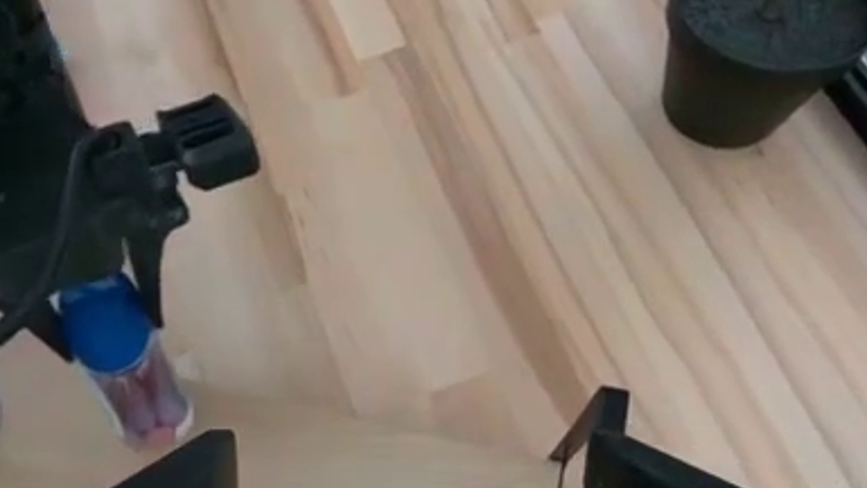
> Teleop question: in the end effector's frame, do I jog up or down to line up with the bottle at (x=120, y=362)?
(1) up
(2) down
2
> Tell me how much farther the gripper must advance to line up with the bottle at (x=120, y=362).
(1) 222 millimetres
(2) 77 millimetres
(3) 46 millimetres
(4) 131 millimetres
1
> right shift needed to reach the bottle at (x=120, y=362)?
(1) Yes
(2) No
2
